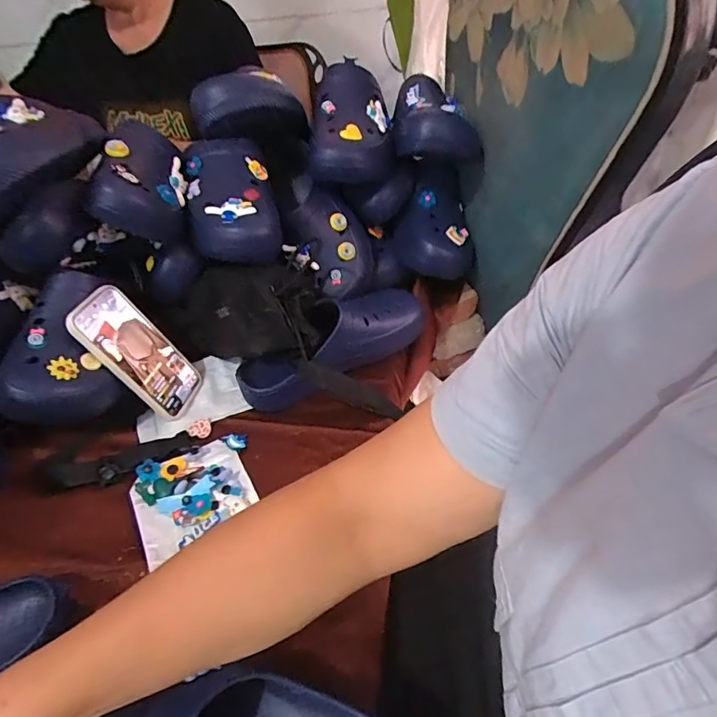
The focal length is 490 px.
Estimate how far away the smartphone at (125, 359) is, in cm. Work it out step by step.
Edges: (82, 301), (187, 406)
Physical span across the line of sight ≈ 17.5 cm
Apparent span = √((187 − 82)² + (406 − 301)²) = 148 px
Distance = focal length × physical span ÷ apparent span = 490 × 17.5 ÷ 148 = 57.9 cm
